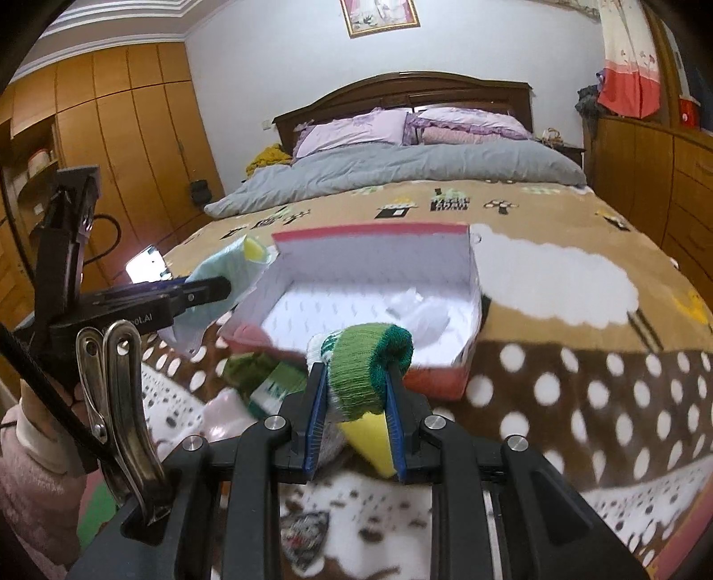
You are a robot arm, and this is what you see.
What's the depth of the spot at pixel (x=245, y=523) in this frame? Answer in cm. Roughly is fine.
Approximately 4 cm

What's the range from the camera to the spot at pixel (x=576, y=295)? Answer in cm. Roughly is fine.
Approximately 28 cm

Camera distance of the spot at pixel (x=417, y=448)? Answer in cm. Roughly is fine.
Approximately 7 cm

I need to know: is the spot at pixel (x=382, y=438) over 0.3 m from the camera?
Nope

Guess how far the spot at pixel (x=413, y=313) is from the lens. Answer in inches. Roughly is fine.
Approximately 11 in

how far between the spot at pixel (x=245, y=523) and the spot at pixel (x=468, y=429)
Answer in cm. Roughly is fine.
Approximately 20 cm

